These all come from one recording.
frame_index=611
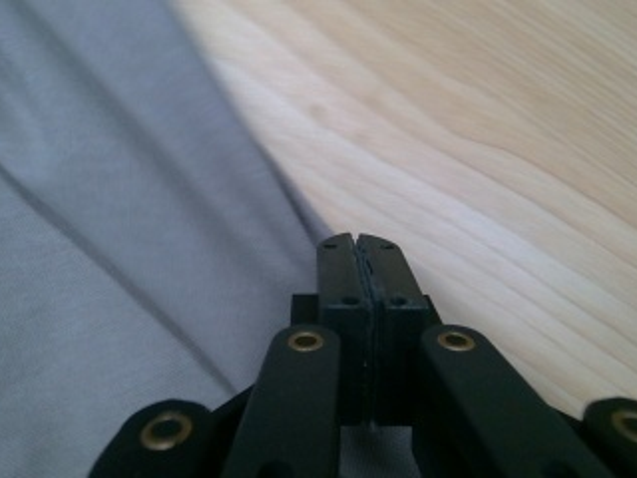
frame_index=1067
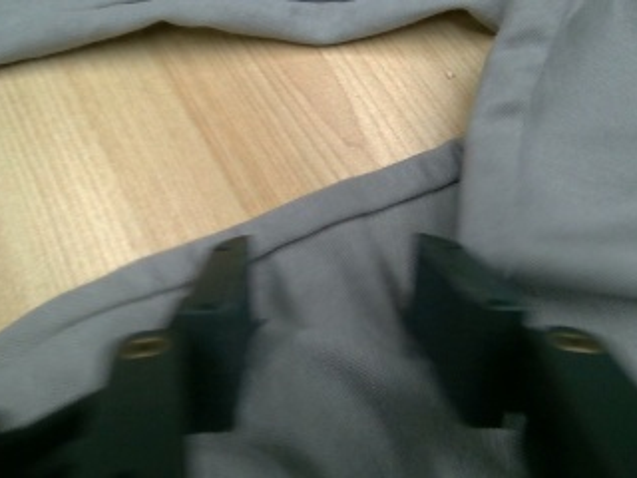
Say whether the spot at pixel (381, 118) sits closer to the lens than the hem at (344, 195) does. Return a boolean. False
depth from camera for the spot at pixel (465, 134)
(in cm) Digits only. 11.9
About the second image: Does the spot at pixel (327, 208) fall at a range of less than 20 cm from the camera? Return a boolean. True
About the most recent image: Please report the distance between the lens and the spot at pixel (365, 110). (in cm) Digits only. 13.6
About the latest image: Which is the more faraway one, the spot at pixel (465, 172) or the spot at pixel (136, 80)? spot at pixel (136, 80)
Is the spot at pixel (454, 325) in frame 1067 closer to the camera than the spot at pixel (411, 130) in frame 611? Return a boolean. True
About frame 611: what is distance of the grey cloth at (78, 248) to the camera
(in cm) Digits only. 11.7
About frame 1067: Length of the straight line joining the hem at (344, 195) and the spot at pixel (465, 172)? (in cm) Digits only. 3.1
